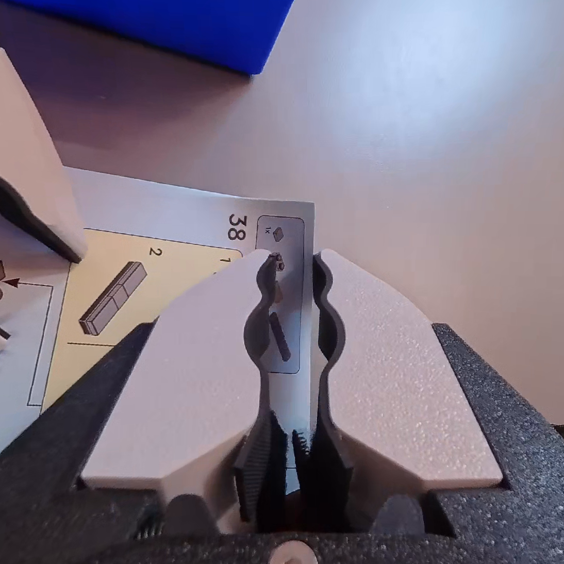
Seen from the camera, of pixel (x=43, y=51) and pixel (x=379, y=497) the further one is pixel (x=43, y=51).
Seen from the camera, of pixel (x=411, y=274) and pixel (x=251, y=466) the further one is pixel (x=411, y=274).
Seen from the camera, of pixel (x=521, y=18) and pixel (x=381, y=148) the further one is pixel (x=521, y=18).
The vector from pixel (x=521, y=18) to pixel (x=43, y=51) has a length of 0.263 m.
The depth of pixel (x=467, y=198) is 0.190 m.
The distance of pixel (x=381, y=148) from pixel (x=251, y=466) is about 0.153 m.
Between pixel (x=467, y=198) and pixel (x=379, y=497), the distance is 0.159 m.
